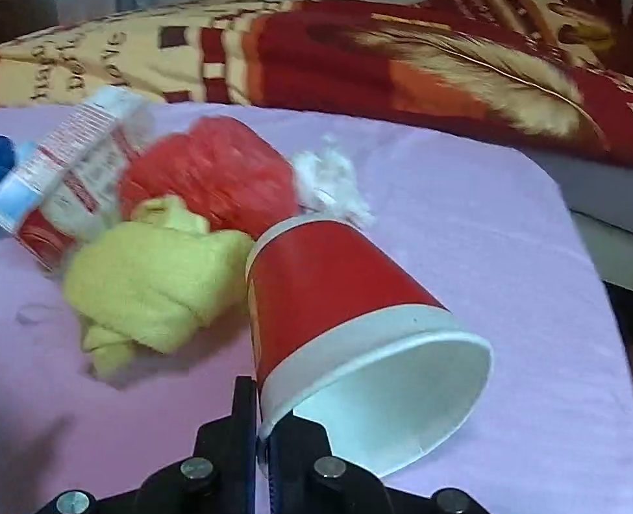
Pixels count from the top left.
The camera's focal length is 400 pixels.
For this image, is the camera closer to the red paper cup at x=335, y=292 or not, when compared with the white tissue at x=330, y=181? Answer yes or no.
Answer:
Yes
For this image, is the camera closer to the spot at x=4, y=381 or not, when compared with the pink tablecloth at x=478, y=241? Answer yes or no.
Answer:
Yes
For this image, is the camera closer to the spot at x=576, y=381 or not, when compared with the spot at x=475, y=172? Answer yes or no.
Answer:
Yes
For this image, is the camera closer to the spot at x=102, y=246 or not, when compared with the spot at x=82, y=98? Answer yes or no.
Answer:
Yes
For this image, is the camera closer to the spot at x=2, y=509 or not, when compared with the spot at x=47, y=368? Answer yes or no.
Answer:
Yes
